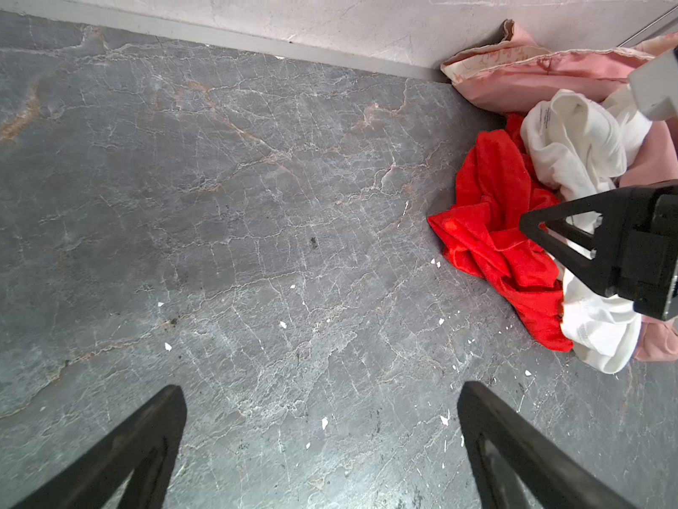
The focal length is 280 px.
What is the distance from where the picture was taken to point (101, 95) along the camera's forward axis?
0.181 metres

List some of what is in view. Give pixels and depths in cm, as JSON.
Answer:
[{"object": "red cloth", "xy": [494, 229], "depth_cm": 28.7}]

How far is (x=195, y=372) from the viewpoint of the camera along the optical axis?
0.172 metres

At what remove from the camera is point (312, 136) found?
0.256 metres

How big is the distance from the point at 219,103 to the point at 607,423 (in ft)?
1.720

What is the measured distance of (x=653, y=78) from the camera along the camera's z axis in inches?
6.83

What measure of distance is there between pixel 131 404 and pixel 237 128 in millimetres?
189

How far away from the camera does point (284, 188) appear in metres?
0.231

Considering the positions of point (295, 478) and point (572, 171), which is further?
point (572, 171)

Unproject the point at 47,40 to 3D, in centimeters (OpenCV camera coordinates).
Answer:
(-19.4, -13.2, 17.2)

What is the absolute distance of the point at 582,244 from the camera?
0.208 m

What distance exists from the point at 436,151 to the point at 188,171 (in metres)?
0.268

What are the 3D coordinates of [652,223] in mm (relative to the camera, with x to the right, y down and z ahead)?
(174, -17, 168)

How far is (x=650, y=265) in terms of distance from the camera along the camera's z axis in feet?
0.552

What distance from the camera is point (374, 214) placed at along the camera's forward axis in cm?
26.9

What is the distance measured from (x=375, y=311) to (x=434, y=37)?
0.343 metres

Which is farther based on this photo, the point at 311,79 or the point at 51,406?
the point at 311,79

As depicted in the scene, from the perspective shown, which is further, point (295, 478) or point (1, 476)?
point (295, 478)
